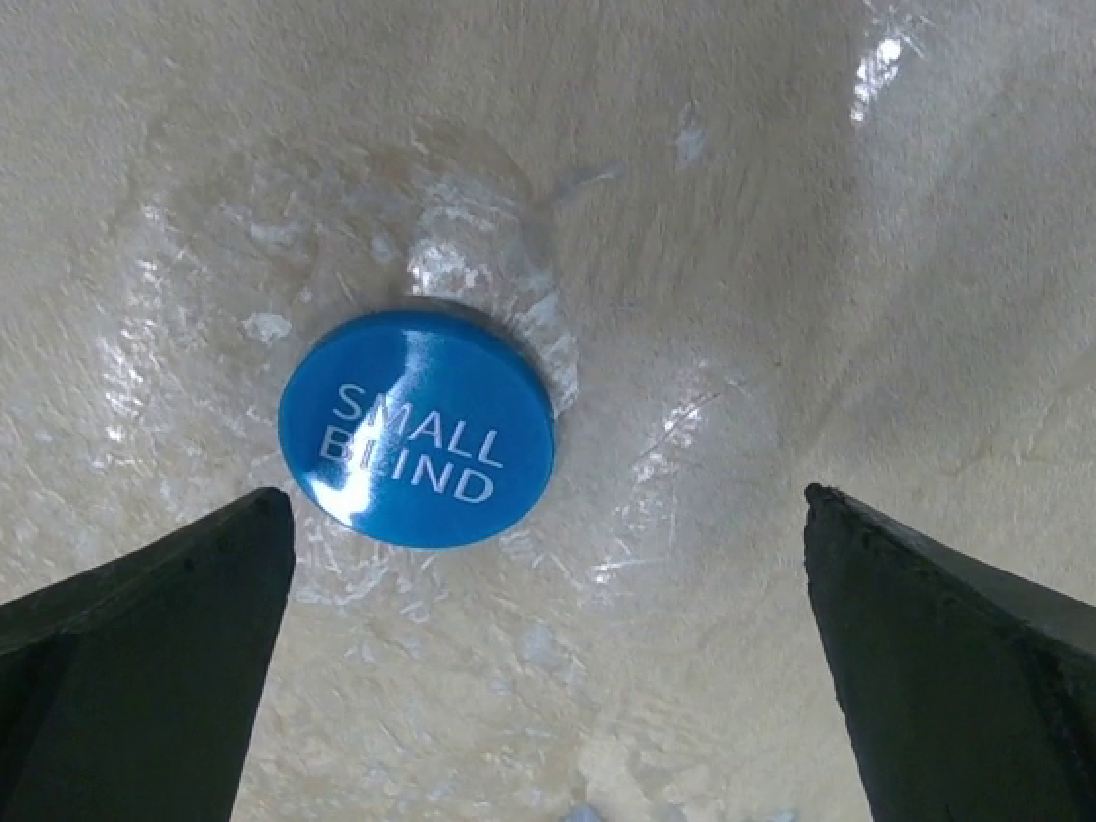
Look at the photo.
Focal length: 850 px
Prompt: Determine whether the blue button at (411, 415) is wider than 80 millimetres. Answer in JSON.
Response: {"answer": false}

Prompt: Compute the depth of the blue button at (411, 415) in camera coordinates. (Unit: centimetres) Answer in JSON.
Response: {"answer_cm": 14.9}

